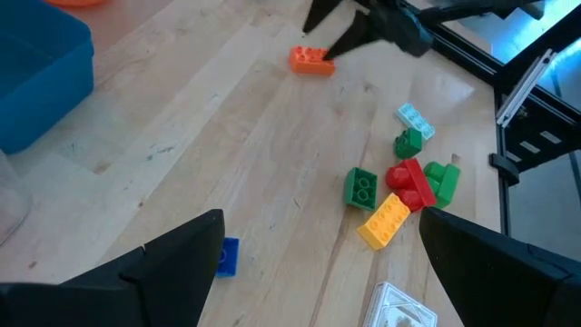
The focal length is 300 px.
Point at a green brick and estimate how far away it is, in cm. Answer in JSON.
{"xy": [359, 187], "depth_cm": 33.7}
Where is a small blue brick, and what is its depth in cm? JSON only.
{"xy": [229, 257], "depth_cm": 25.2}
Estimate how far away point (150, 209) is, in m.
0.268
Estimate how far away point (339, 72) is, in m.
0.455
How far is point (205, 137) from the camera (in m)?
0.322
